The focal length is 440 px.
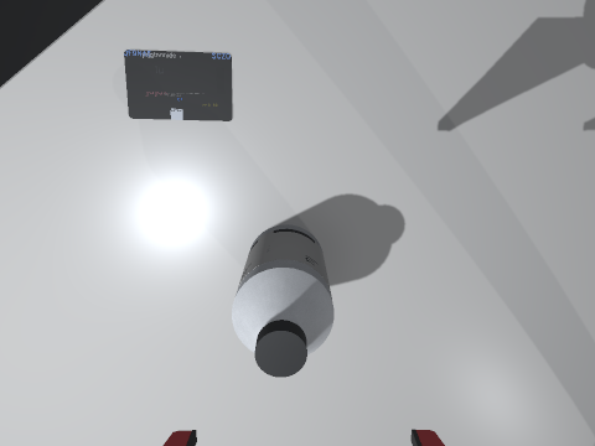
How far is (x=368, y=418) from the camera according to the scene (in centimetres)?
44.7

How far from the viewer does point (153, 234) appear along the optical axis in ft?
1.299

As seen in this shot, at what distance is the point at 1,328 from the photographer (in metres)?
0.418

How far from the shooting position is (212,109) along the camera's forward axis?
368mm

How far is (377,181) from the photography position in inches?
15.15

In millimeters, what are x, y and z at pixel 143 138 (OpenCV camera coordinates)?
(-130, -72, 374)

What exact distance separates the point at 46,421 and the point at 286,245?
12.70 inches

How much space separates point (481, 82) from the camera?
36.4cm

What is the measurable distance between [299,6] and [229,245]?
0.688 ft

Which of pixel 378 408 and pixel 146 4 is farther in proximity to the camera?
pixel 378 408

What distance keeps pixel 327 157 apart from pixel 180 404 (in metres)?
0.285

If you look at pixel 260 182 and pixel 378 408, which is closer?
pixel 260 182

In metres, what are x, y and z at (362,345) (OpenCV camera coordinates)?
(0.064, 0.120, 0.425)

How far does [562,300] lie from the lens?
0.415 m

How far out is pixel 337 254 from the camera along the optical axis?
40.2 cm

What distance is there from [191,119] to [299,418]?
31.0cm
